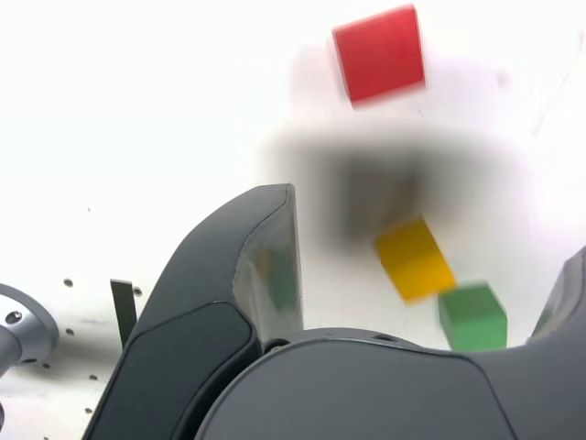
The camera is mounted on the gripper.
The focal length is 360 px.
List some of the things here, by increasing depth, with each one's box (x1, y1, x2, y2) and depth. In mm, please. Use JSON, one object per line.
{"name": "red cube", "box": [333, 6, 425, 104], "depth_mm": 182}
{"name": "yellow cube", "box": [376, 219, 456, 302], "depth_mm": 261}
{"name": "green cube", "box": [439, 283, 507, 351], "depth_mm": 272}

